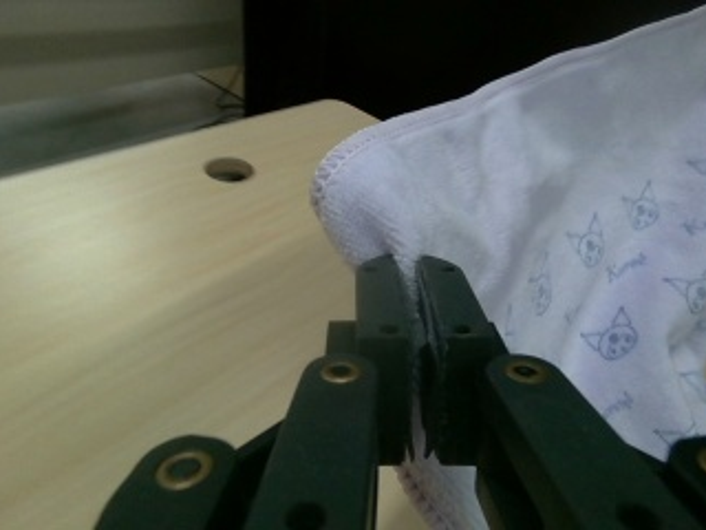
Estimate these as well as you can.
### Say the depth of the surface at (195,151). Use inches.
~19.8 inches

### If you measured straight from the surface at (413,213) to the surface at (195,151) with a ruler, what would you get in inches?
~16.6 inches

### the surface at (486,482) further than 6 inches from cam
No

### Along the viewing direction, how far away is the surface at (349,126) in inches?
~24.2 inches

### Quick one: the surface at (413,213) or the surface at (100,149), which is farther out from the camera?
The surface at (100,149)

